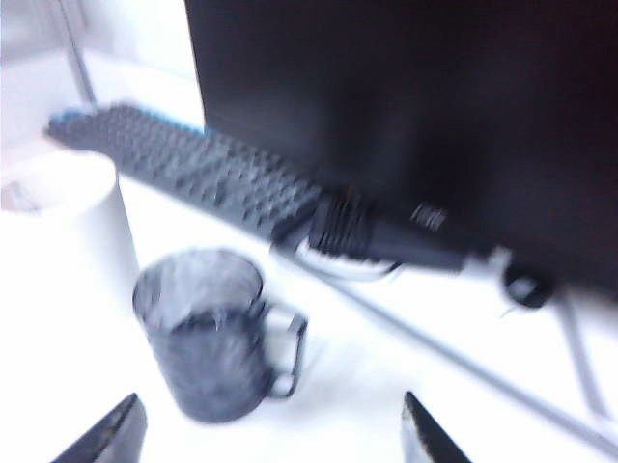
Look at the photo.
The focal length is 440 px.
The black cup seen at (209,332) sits 147 mm from the gripper's fingertips.
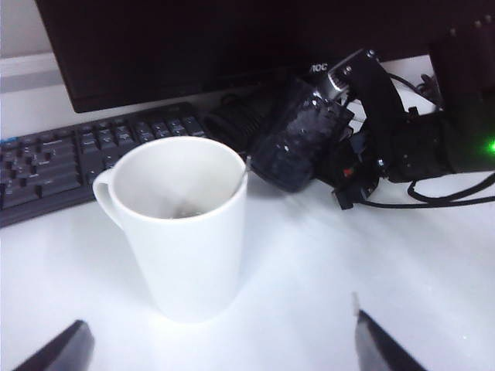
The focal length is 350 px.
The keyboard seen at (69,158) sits 356 mm from the gripper's fingertips.
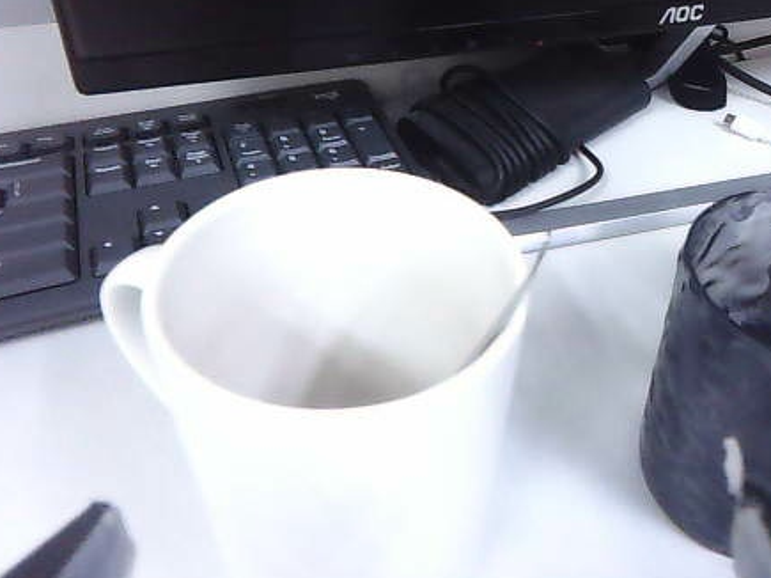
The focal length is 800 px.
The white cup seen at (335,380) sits 154 mm from the gripper's fingertips.
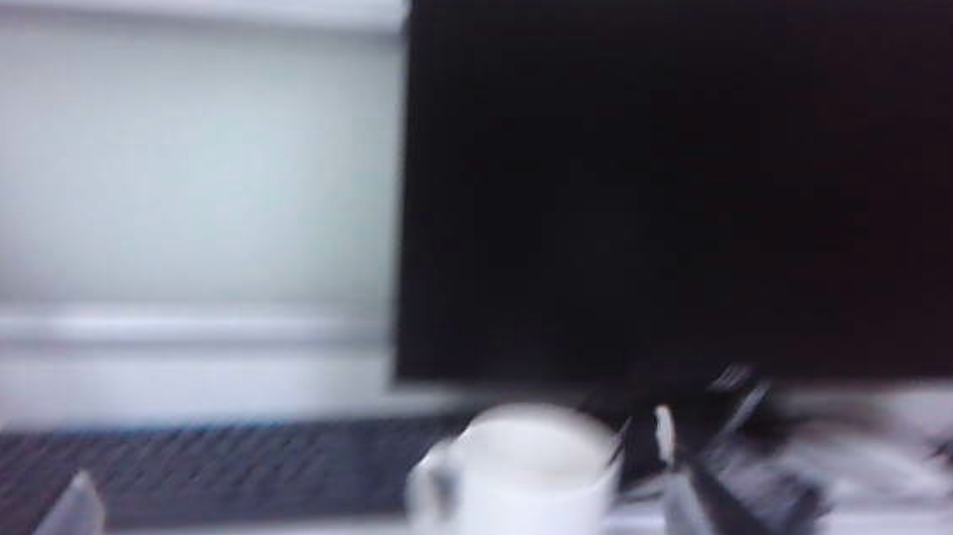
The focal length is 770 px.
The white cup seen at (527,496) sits 310 mm from the gripper's fingertips.
